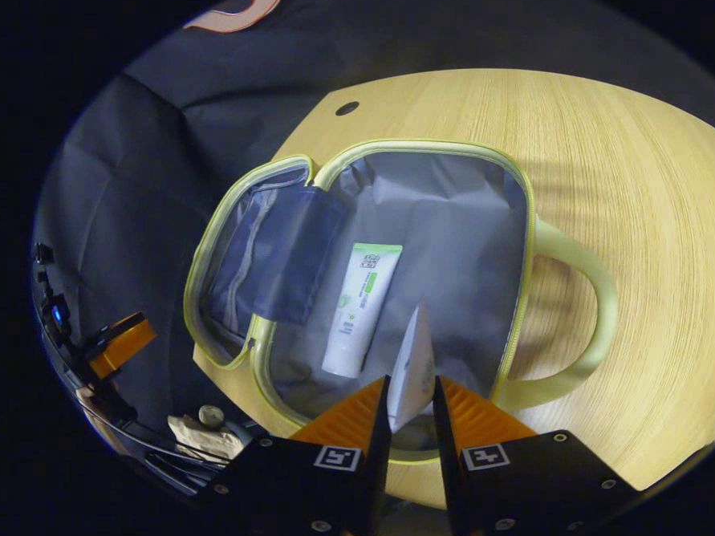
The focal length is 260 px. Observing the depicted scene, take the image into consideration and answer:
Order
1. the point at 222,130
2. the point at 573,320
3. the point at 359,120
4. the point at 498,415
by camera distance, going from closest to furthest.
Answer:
the point at 498,415, the point at 573,320, the point at 359,120, the point at 222,130

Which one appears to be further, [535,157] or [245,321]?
[245,321]

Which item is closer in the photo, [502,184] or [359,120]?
[502,184]

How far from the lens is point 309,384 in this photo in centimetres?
24.5

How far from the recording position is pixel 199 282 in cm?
33.8

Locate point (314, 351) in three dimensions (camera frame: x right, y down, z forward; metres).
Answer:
(-0.048, 0.099, 0.258)

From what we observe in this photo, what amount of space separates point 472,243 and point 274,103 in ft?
2.118

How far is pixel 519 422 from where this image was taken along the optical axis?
7.0 cm

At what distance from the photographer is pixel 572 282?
17.0 centimetres

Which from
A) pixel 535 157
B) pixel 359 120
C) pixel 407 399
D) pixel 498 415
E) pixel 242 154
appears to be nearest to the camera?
pixel 498 415

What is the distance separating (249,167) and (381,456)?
863mm

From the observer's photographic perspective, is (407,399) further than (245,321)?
No

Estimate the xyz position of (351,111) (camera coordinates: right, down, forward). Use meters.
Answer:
(-0.030, -0.357, 0.433)

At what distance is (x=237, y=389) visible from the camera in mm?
326

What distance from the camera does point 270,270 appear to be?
0.243m

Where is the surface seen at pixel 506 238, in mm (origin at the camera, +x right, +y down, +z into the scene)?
(134, -31, 205)

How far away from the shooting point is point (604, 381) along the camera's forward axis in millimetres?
122

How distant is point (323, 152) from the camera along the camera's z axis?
41.7 cm

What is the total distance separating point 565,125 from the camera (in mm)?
204

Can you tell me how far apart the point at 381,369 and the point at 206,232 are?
13.14 inches

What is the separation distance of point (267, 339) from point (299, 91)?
64.6 cm

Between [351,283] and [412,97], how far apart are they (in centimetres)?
38.9

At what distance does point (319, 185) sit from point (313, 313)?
0.154 metres
